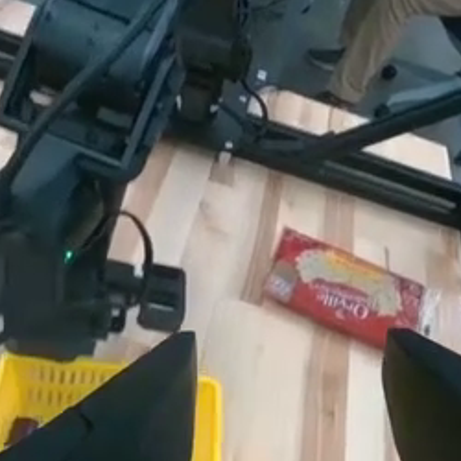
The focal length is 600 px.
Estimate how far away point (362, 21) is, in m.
2.386
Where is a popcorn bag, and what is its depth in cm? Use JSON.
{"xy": [360, 299], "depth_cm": 59.8}
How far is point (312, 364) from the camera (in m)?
0.546
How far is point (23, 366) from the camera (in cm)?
41.5
